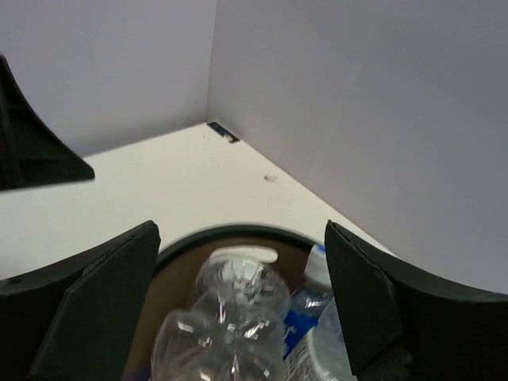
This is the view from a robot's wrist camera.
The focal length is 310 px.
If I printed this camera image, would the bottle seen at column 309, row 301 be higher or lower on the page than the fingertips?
In the camera image, the bottle seen at column 309, row 301 appears lower than the fingertips.
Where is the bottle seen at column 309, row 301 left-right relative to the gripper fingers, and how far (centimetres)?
Something like 4.9cm to the right.
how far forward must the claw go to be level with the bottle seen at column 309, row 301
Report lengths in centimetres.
Approx. 0.6cm.
